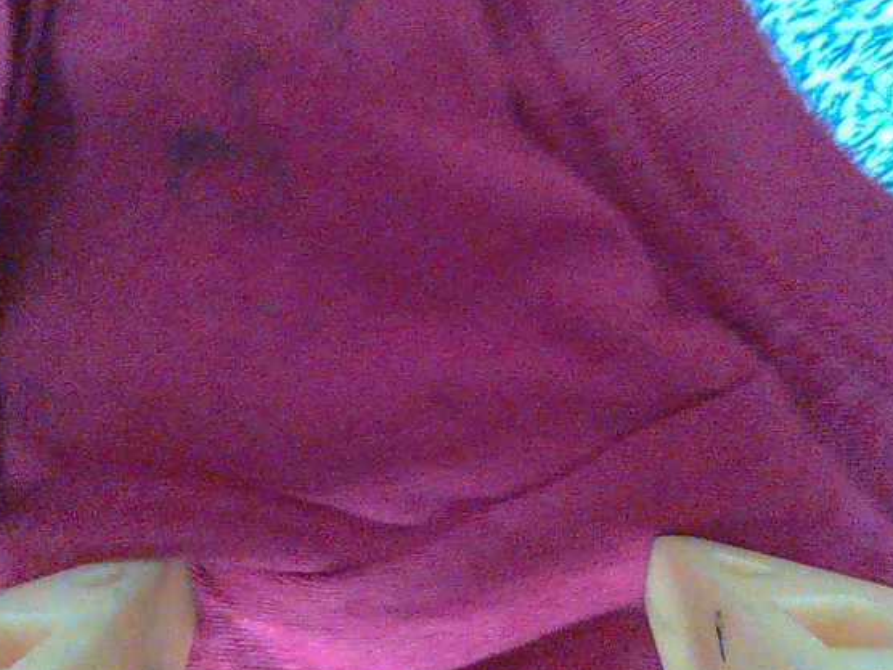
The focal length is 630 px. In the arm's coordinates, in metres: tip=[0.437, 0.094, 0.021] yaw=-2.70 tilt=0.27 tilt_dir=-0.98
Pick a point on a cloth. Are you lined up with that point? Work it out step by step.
Cloth: at (448, 275)
Going straight down, the gripper lands at: (423, 569)
Gap right in the picture ≈ 0.004 m
Gap up in the picture ≈ 0.043 m
Picture right, in the arm's axes = (cos(yaw), sin(yaw)) = (cos(-2.70), sin(-2.70)) = (-0.904, -0.427)
Picture up, in the arm's axes = (-sin(yaw), cos(yaw)) = (0.427, -0.904)
Move = gap right × picture right + gap up × picture up = 0.004 × (-0.904, -0.427) + 0.043 × (0.427, -0.904) = (0.015, -0.041) m
New position = tip + move = (0.437, 0.094) + (0.015, -0.041) = (0.452, 0.053) m
Distance to move = √(0.015² + (-0.041)²) = 0.044 m
Lined up (within 0.02 m)? 0.044 ≥ 0.02, so no
